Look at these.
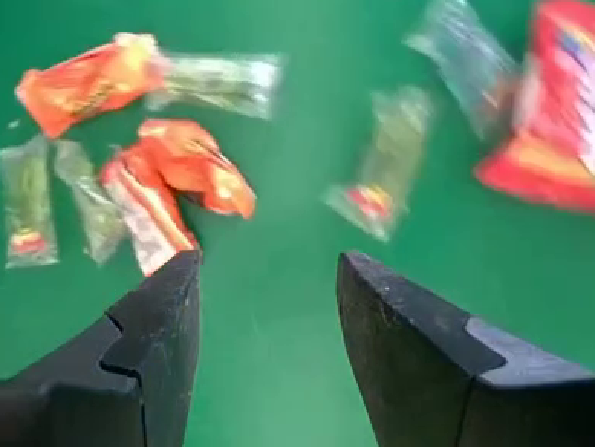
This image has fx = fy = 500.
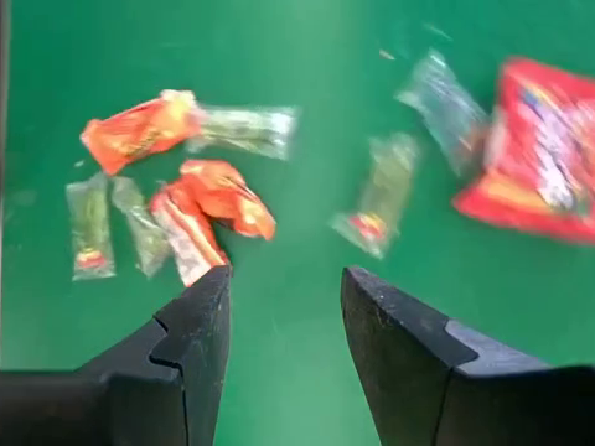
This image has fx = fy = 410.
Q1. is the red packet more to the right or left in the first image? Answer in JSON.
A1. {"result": "left"}

